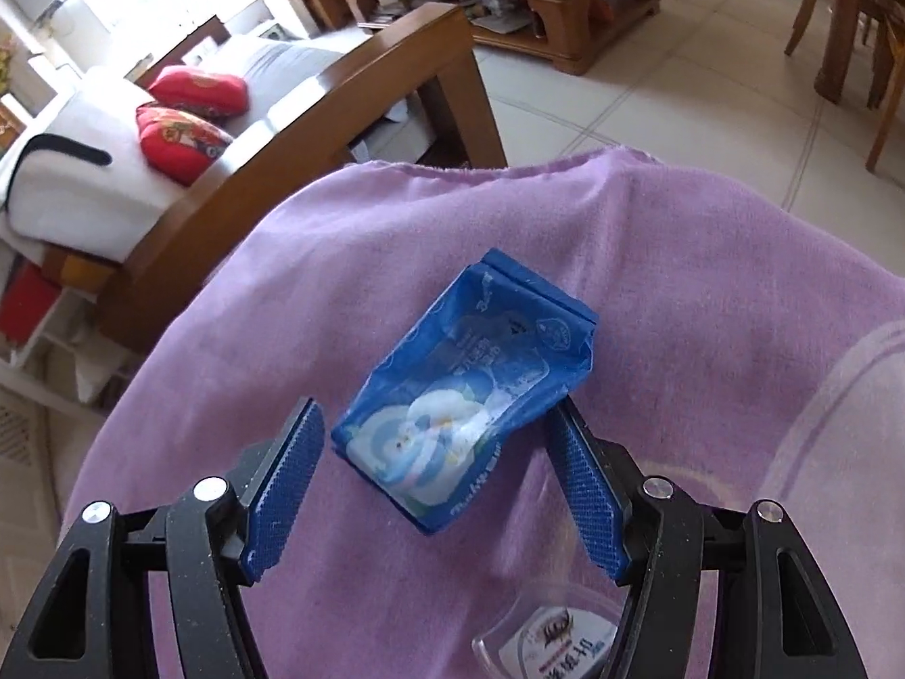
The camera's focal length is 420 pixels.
Question: To place the blue packet at column 467, row 394 at the cloth at column 731, row 292, would a person move it down or up in the picture?
Options: down | up
Answer: up

Question: Which way, left or right, should the cloth at column 731, row 292 be dragged across the image to reach the blue packet at column 467, row 394?
Options: right | left
Answer: left

